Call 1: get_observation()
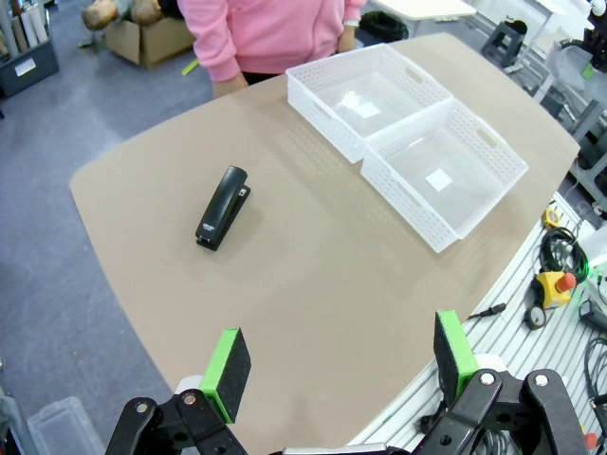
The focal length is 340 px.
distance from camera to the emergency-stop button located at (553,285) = 0.631m
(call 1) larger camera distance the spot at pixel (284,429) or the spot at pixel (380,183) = the spot at pixel (380,183)
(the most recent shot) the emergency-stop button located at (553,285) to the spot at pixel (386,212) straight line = 0.462m
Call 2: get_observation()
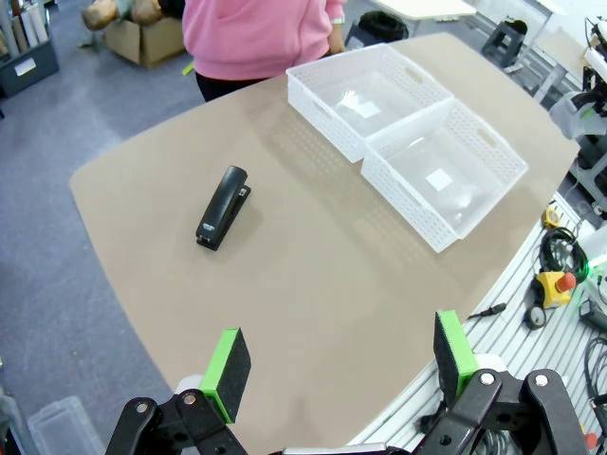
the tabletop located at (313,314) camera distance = 0.457m
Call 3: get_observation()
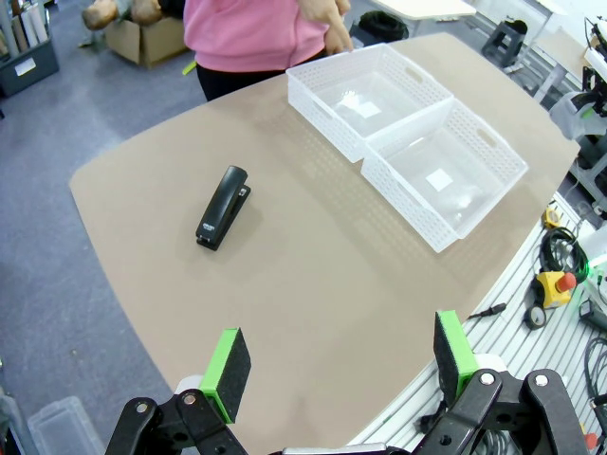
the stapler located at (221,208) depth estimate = 0.460m
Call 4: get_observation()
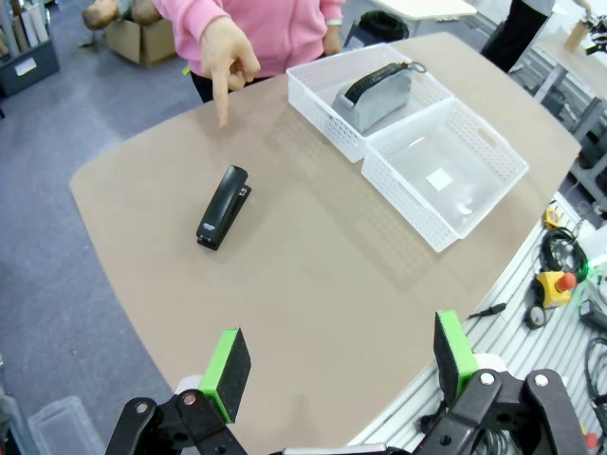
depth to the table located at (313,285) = 0.477m
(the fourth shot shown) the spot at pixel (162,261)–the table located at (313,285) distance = 0.217m
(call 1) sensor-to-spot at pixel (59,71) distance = 1.962m
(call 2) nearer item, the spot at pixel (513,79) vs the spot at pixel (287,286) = the spot at pixel (287,286)
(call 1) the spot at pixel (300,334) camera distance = 0.441m
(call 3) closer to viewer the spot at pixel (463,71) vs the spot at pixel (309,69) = the spot at pixel (309,69)
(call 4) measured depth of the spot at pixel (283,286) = 0.470m
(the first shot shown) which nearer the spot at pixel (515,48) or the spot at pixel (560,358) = the spot at pixel (560,358)
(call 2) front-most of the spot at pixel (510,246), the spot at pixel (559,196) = the spot at pixel (510,246)
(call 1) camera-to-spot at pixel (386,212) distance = 0.558m
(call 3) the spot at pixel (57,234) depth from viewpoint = 1.365m
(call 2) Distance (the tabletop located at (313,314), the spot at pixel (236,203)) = 0.194m
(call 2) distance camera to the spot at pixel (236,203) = 0.501m
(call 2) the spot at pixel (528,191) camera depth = 0.650m
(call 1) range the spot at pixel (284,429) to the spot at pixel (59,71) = 2.869m
